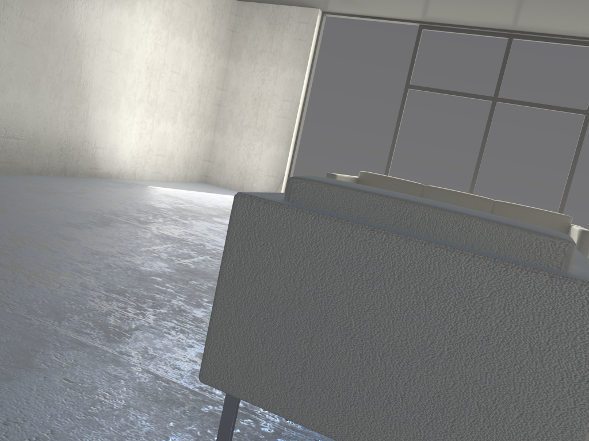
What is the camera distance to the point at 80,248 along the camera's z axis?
258cm

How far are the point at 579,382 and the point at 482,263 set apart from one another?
0.24 metres

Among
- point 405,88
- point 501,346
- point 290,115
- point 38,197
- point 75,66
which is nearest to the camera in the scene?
point 501,346

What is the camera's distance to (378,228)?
3.18ft

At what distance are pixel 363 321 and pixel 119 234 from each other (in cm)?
238

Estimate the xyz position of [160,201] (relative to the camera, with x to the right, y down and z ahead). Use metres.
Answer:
(-1.22, -0.17, 4.64)

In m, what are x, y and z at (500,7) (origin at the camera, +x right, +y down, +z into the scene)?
(2.04, -2.11, 5.04)

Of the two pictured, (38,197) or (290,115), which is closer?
(38,197)

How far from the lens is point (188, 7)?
19.6ft

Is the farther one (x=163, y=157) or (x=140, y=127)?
(x=163, y=157)

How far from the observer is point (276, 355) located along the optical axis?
1.06 m

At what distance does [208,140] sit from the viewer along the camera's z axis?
7.04m

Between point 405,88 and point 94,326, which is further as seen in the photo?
point 405,88

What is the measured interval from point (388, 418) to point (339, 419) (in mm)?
100

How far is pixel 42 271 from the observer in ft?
6.93

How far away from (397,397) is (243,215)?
472 millimetres

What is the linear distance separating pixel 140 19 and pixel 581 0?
4222 mm

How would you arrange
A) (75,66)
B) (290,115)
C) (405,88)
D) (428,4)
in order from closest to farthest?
1. (75,66)
2. (428,4)
3. (405,88)
4. (290,115)

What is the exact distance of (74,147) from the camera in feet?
16.3

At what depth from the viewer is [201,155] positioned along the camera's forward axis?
22.8 feet

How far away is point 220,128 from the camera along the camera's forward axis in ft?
23.1

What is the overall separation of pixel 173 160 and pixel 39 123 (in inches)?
80.1

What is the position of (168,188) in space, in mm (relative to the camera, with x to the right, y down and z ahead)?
(-1407, -357, 5709)
